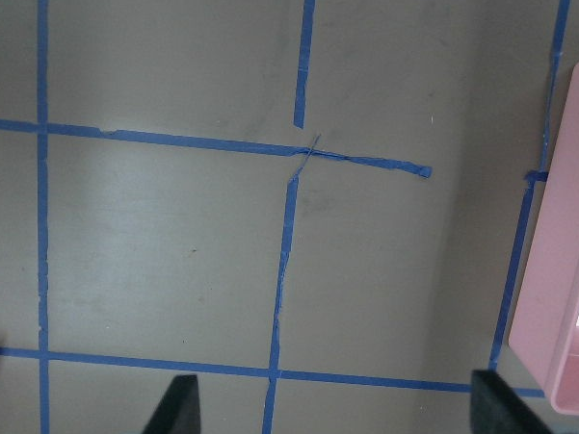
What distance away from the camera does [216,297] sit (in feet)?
1.518

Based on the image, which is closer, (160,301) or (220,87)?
(220,87)

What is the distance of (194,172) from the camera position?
439 millimetres

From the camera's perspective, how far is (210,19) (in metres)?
0.413

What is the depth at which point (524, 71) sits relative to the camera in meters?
0.422

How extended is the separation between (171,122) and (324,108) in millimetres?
146

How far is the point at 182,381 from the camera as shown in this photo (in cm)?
13.9

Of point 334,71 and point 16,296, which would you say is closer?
point 334,71

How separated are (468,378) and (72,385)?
428mm

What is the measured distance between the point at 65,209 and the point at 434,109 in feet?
1.228

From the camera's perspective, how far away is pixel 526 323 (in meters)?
0.437

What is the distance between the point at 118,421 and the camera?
0.489m

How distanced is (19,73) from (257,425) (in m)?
0.429

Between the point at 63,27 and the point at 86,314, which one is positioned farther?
the point at 86,314

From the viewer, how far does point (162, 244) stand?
1.483 feet

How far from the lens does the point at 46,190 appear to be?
0.442 meters

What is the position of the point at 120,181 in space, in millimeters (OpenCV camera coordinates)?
(-165, -35, 440)

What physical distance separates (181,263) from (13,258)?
16.9 cm

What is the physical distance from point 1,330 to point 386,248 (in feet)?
1.342

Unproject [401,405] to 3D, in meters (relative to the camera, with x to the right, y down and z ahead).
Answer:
(0.123, 0.208, 0.486)

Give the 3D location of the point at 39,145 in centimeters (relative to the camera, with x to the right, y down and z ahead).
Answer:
(-24.1, -6.8, 43.4)
